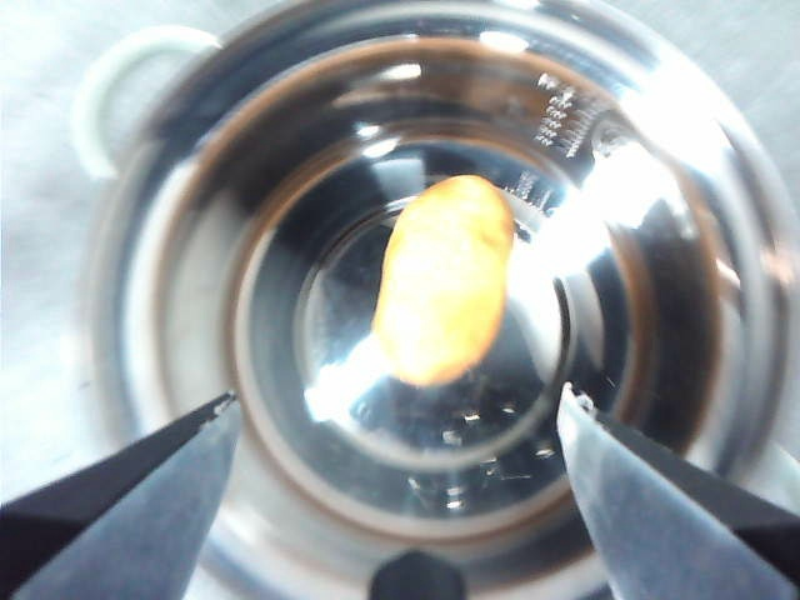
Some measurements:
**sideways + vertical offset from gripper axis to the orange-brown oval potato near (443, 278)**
Right: 12 mm, up: 7 mm

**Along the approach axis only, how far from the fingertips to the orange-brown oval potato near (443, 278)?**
About 74 mm

